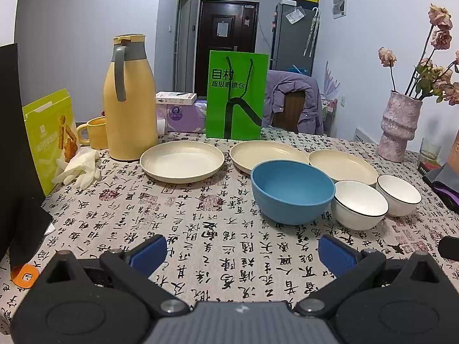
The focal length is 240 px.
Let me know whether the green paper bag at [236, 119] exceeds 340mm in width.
No.
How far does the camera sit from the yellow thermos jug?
469mm.
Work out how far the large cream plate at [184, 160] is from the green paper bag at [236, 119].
221mm.
